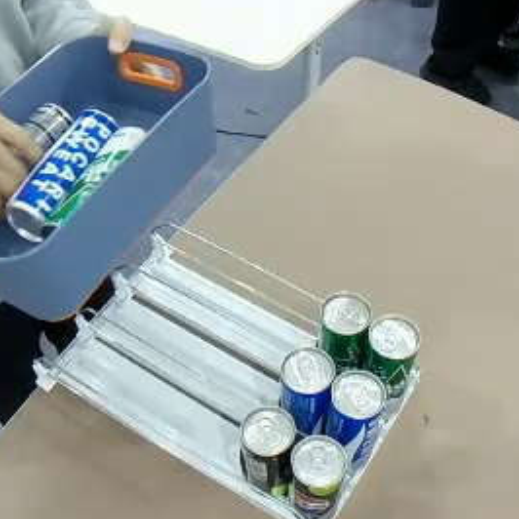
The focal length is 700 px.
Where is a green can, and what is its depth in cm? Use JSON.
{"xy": [393, 332], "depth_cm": 68.8}
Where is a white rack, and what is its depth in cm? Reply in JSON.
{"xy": [184, 350], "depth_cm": 81.9}
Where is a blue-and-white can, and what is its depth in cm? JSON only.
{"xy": [49, 184], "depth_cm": 60.3}
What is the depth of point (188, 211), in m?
2.110
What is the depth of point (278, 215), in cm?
93.6
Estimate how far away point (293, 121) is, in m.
1.037
